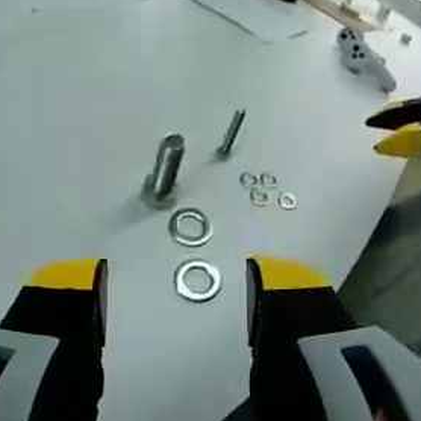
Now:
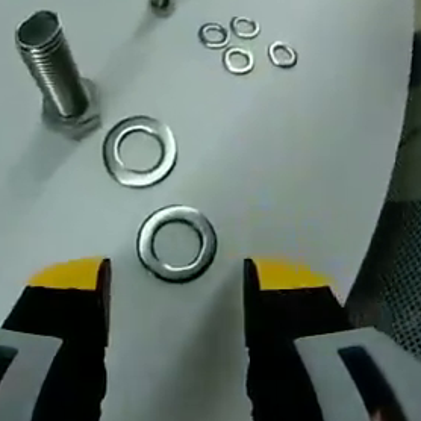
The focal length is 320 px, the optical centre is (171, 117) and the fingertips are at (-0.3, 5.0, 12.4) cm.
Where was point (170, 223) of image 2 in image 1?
[196, 268]
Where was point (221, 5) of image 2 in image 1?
[261, 163]
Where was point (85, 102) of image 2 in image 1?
[171, 189]
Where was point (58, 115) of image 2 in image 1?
[152, 191]
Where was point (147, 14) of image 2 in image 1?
[214, 155]
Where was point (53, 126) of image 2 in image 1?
[143, 197]
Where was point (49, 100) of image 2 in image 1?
[153, 179]
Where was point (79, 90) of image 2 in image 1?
[173, 181]
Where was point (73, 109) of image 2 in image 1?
[163, 191]
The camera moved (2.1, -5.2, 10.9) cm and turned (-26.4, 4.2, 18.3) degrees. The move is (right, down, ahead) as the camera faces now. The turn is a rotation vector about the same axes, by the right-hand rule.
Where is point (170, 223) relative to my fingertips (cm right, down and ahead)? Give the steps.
In image 1: (196, 268)
Lens distortion: too large to triangulate
Depth ≈ 14.3 cm
Right of the camera ≈ 0.0 cm
Down from the camera ≈ 4.9 cm
From the fingertips = (right, down, depth) - fingertips = (0.0, 4.9, 14.3) - (-0.3, 5.0, 12.4) = (0.3, -0.1, 1.9) cm
Is that point where the fingertips would close? no
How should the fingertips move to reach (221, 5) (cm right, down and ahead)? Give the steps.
In image 1: (261, 163)
Lens distortion: too large to triangulate
Depth ≈ 20.2 cm
Right of the camera ≈ 3.3 cm
Down from the camera ≈ -7.5 cm
From the fingertips = (right, down, depth) - fingertips = (3.3, -7.5, 20.2) - (-0.3, 5.0, 12.4) = (3.6, -12.5, 7.8) cm
Is that point where the fingertips would close? no
